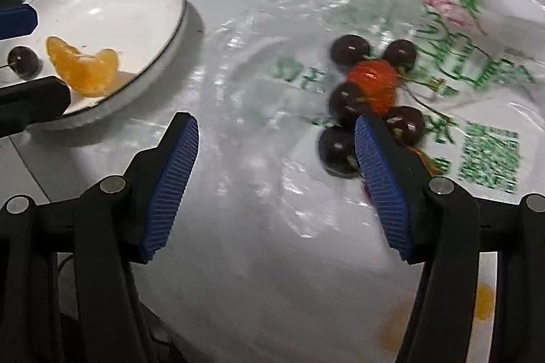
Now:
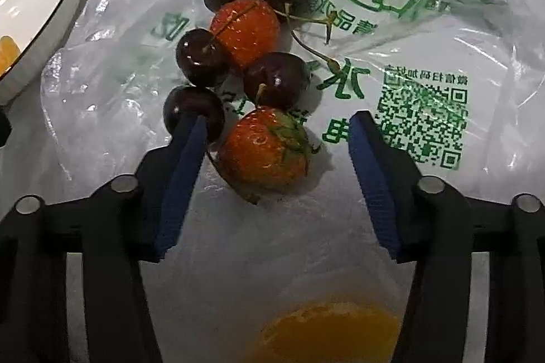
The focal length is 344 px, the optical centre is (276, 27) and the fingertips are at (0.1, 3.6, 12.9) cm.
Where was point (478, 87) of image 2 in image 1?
[525, 141]
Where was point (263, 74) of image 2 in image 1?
[401, 123]
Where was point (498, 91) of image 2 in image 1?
[537, 144]
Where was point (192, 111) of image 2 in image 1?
[349, 147]
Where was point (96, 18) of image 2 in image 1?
[228, 53]
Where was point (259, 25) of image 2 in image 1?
[389, 83]
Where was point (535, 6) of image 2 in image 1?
out of view
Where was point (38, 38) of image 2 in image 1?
[158, 59]
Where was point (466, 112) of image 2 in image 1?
[518, 157]
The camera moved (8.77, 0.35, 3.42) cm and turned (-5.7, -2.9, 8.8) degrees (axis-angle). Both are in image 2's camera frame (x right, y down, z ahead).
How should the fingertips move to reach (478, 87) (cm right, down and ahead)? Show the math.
Same point in image 1: (525, 141)
Lens distortion: too large to triangulate
Depth ≈ 13.6 cm
Right of the camera ≈ 9.2 cm
Down from the camera ≈ 2.7 cm
Offset = (right, down, depth) - fingertips = (9.2, 2.7, 13.6) - (0.1, 3.6, 12.9) = (9.1, -0.9, 0.7) cm
Between the fingers? no
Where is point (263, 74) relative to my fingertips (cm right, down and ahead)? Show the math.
Same point in image 1: (401, 123)
Lens distortion: too large to triangulate
Depth ≈ 14.0 cm
Right of the camera = (x - centre x) × depth / focal length = (263 - 276) × 14.0 / 344 = -0.5 cm
Down from the camera = (y - centre y) × depth / focal length = (74 - 27) × 14.0 / 344 = 1.9 cm
Offset = (right, down, depth) - fingertips = (-0.5, 1.9, 14.0) - (0.1, 3.6, 12.9) = (-0.6, -1.7, 1.1) cm
Between the fingers? maybe
